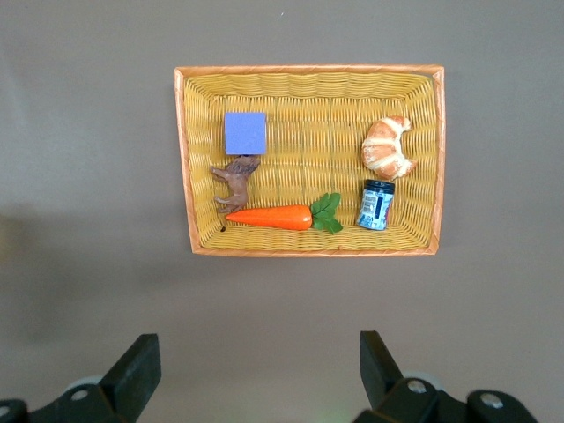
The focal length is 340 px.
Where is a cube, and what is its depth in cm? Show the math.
Location: (245, 128)
Endpoints: (245, 113), (245, 154)
Apparent size = 154 − 113 = 41 px
Actual size ≈ 6.1 cm
Distance from the camera = focal length × actual size / apparent size = 340 × 6.1 / 41 = 50.6 cm
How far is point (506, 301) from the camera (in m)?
0.613
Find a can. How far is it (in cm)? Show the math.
Location: (379, 191)
Endpoints: (371, 229), (381, 181)
Apparent size = √((381 − 371)² + (229 − 181)²) = 49 px
Actual size ≈ 8.0 cm
Distance from the camera = focal length × actual size / apparent size = 340 × 8.0 / 49 = 55.5 cm
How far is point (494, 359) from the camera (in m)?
0.634
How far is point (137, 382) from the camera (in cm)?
12.5
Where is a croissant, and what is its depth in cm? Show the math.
Location: (382, 156)
Endpoints: (383, 119), (392, 179)
Apparent size = √((392 − 383)² + (179 − 119)²) = 61 px
Actual size ≈ 9.5 cm
Distance from the camera = focal length × actual size / apparent size = 340 × 9.5 / 61 = 53.0 cm
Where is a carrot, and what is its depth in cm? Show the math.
Location: (298, 218)
Endpoints: (243, 223), (334, 213)
Apparent size = √((334 − 243)² + (223 − 213)²) = 92 px
Actual size ≈ 15.4 cm
Distance from the camera = focal length × actual size / apparent size = 340 × 15.4 / 92 = 56.9 cm
